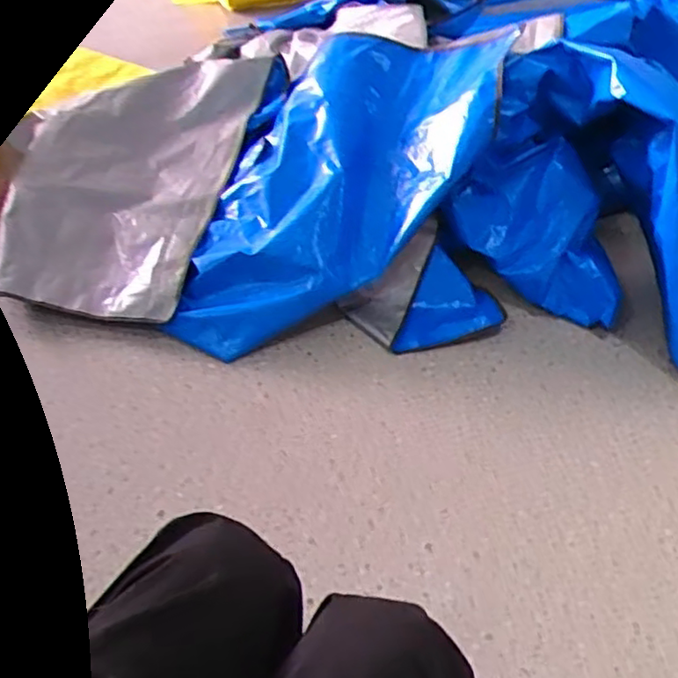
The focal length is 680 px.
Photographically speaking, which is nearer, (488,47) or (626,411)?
(626,411)

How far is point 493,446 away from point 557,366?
25.4 centimetres

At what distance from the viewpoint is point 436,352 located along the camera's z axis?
133.7cm

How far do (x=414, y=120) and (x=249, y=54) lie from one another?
695 millimetres

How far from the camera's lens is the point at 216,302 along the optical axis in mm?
1272

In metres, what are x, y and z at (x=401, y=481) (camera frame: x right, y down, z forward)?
(0.103, 0.235, 1.122)

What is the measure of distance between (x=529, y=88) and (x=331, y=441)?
2.547 ft

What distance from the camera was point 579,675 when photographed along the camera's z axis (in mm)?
912

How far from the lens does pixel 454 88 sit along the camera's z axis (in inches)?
54.93

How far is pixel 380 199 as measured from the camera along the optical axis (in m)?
1.383

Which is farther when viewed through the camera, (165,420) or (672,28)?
(672,28)

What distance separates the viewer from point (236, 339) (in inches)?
49.55

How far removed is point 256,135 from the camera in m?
1.519

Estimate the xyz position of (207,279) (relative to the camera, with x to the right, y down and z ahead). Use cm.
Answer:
(-24.9, -11.4, 129.9)

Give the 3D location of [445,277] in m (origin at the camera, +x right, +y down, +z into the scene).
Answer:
(0.225, -0.130, 1.439)

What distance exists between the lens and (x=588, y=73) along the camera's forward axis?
1266 millimetres

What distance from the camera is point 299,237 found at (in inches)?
52.33

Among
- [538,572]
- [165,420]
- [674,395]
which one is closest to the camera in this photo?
[538,572]

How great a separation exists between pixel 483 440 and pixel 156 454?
556mm

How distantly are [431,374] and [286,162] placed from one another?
1.746ft

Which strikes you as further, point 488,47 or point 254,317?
point 488,47

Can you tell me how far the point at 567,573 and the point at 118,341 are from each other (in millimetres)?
878

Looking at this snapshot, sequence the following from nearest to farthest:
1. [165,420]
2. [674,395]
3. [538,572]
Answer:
[538,572] < [165,420] < [674,395]
